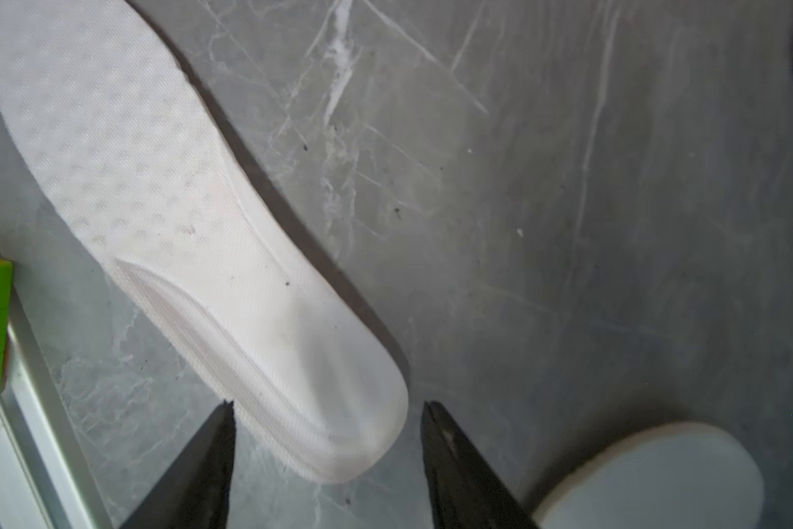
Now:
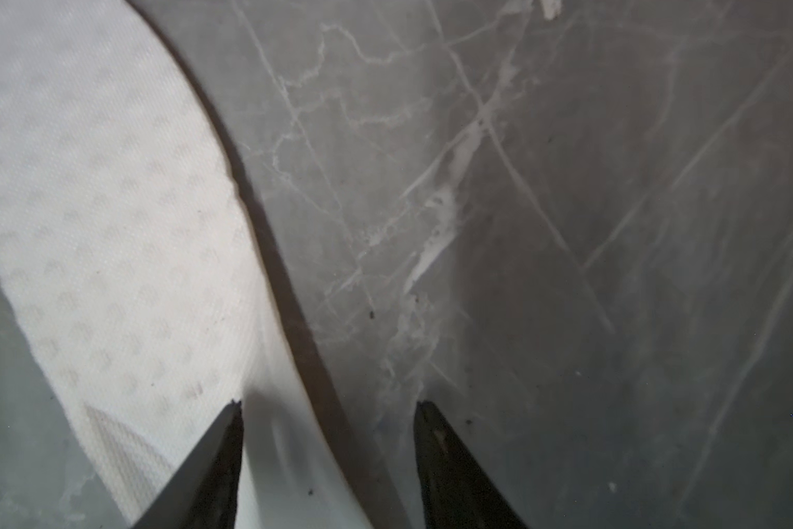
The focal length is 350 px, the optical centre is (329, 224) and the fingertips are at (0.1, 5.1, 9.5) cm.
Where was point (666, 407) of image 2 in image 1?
[543, 158]
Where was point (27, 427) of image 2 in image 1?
[80, 298]
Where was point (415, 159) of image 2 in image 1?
[309, 27]
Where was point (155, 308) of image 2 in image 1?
[149, 177]
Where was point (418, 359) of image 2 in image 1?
[347, 172]
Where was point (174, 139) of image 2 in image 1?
[137, 56]
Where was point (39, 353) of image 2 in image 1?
[76, 230]
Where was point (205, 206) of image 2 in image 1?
[168, 95]
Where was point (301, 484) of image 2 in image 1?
[279, 278]
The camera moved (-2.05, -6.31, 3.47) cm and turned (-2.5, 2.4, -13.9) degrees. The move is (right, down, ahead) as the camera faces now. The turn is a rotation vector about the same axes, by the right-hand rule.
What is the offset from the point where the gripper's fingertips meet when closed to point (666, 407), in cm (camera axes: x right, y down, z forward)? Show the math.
Same point in image 1: (543, 158)
Lens distortion: small, but non-square pixels can throw off triangulation
Depth by eye: about 10.9 cm
Right of the camera: about 10.5 cm
Down from the camera: about 5.3 cm
From the fingertips = (right, down, depth) - fingertips = (10.5, 5.3, 10.9) - (0.1, 5.1, 9.5) = (10.4, 0.2, 1.4) cm
If I closed now, would that point be between the fingertips? no
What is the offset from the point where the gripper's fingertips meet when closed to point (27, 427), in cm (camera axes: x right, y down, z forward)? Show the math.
Same point in image 1: (80, 298)
Lens distortion: small
Corrected for the turn = (80, 298) rotated by (2.5, -2.4, 13.9) degrees = (49, 219)
Shift in y = 219 - 427 = -208 px
Pixels from centre = 219 - 224 = -5 px
Depth = (focal length * move down - pixels from centre * move ahead) / shift = (350 * (-6.31) - (-5) * 3.47) / (-208) = (-2208.5 - (-17.35)) / (-208) = -2191.15 / (-208) = 10.5 cm
Right of the camera: about -9.1 cm
Down from the camera: about 5.7 cm
From the fingertips = (right, down, depth) - fingertips = (-9.1, 5.7, 10.5) - (0.1, 5.1, 9.5) = (-9.2, 0.6, 1.0) cm
If I closed now, would that point be between the fingertips? no
